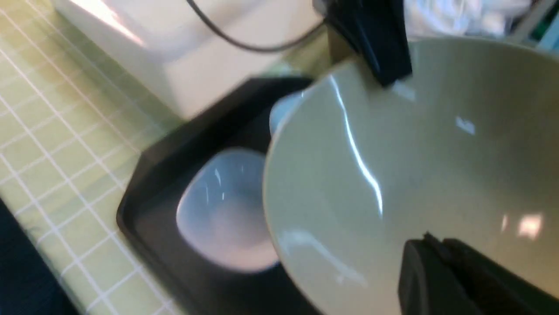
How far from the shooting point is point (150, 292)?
0.389 meters

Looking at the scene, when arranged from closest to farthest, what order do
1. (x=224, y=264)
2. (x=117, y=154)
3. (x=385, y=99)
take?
(x=385, y=99) < (x=224, y=264) < (x=117, y=154)

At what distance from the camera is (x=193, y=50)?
1.308 ft

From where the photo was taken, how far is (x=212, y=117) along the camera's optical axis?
1.552ft

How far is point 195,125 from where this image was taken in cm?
46.6

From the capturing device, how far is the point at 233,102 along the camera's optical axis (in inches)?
19.16

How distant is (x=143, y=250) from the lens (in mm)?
403

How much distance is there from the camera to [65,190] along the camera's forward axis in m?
0.447

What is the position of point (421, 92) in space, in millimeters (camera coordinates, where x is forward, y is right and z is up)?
(307, 104, 56)

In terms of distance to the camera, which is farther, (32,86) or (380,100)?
(32,86)

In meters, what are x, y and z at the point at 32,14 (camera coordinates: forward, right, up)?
(0.607, -0.391, 0.230)

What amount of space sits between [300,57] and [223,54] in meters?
0.156

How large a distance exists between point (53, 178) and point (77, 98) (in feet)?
0.399

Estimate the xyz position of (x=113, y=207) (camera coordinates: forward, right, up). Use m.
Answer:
(0.437, -0.191, -0.046)

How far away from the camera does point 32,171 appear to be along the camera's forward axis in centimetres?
45.9

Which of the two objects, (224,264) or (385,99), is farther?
(224,264)

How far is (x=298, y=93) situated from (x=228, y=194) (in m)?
0.181

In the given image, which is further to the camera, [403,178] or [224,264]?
[224,264]

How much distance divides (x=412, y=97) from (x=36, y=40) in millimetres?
546

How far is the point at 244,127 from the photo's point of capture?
502 mm

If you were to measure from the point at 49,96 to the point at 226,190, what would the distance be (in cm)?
28.0

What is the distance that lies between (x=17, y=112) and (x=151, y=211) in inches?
9.36

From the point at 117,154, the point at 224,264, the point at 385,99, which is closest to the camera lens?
the point at 385,99
